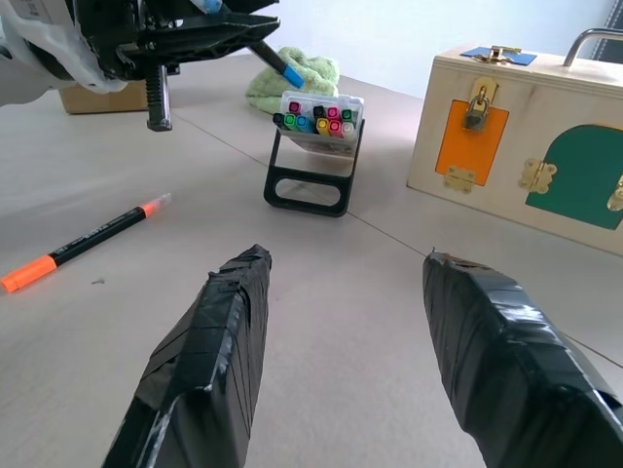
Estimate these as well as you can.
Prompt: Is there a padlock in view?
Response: Yes, there is.

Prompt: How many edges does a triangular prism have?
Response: A triangular prism has nine edges.

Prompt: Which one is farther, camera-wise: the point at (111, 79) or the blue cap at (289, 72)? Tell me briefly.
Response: Looks like the blue cap at (289, 72).

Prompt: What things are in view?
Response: Markers in a case, a loose marker, a green cloth, a wooden box with latches, robot grippers

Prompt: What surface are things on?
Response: The things are on a flat, light grey surface.

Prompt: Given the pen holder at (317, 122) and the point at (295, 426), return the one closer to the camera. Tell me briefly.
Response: Closer: the point at (295, 426)

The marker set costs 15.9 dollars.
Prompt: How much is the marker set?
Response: The marker set costs 15.9 dollars.

